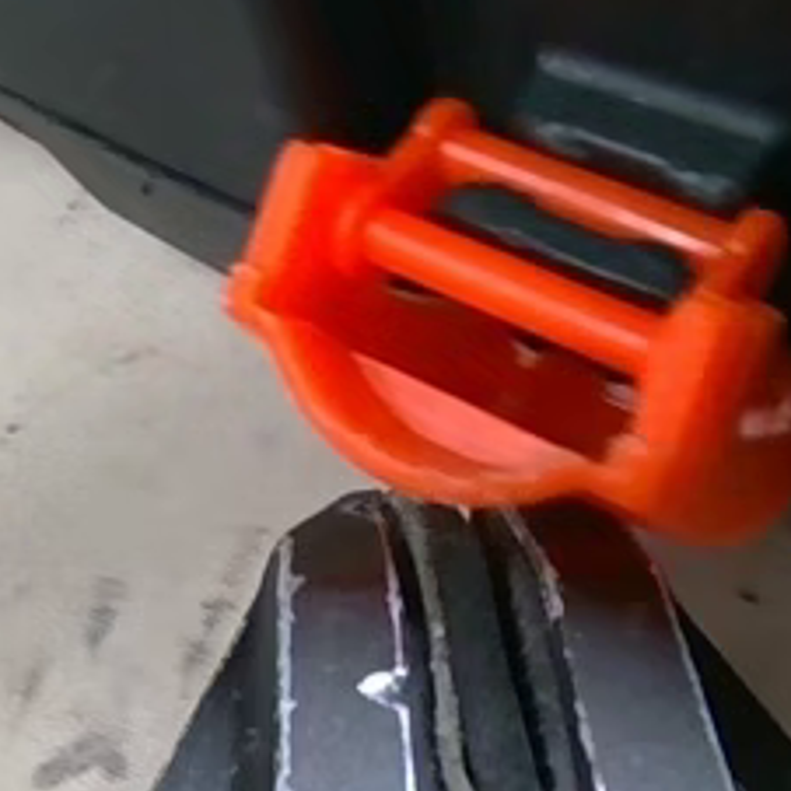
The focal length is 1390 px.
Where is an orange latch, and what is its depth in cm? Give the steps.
Pixel: (540, 330)
Endpoints: (472, 506), (593, 170)
Size in pixels = √((593 − 472)² + (506 − 170)²) = 357 px
Real size ≈ 1.8 cm
Depth = focal length × real size / size in pixels = 1390 × 1.8 / 357 = 7.0 cm
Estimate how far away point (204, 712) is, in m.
0.070
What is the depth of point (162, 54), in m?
0.084
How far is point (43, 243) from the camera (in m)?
0.133
